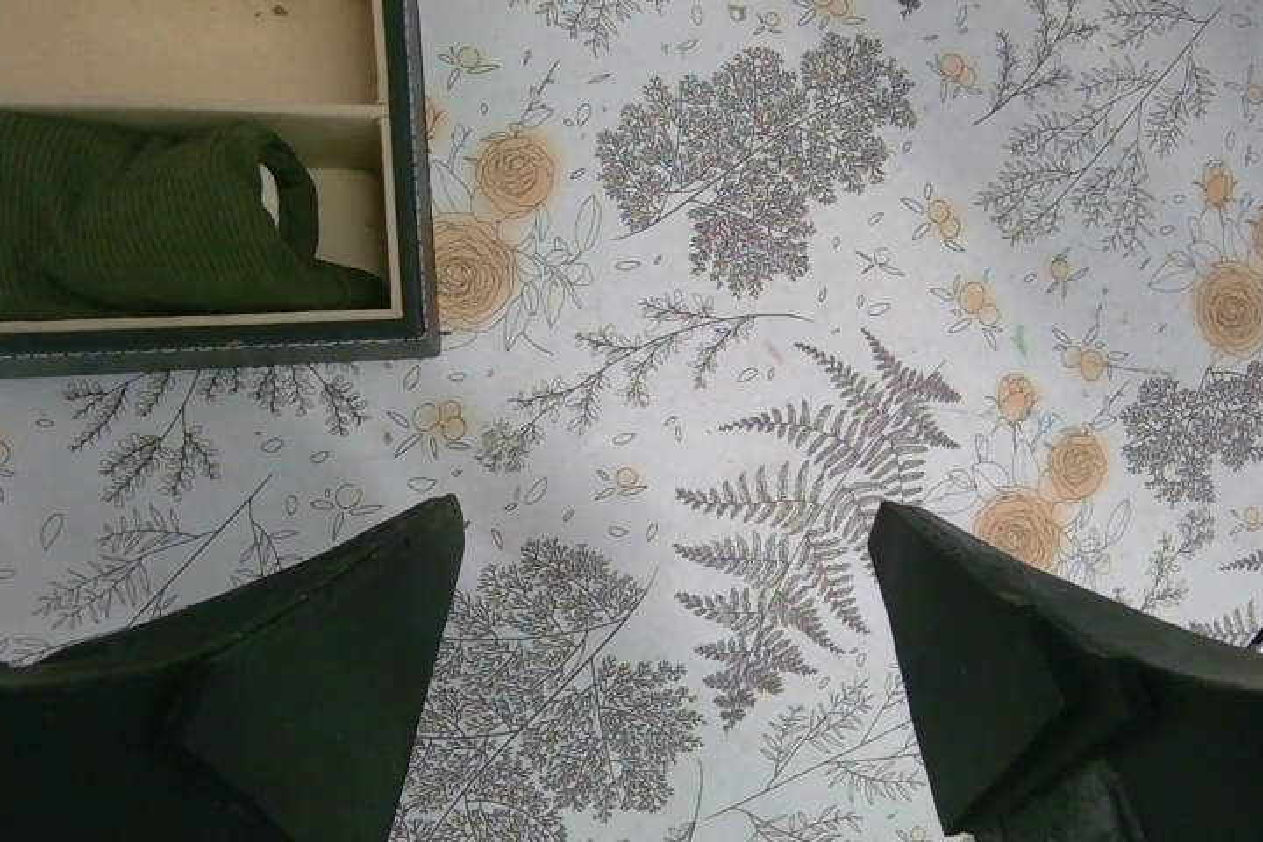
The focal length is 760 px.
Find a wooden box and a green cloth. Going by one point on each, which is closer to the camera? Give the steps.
Wooden box: at (299, 65), depth ≈ 24.9 cm
Green cloth: at (97, 220), depth ≈ 18.8 cm
Compare the depths: 18.8 < 24.9
Closer to the camera: green cloth
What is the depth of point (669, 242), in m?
0.277
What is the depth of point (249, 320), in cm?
20.3
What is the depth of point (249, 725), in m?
0.078
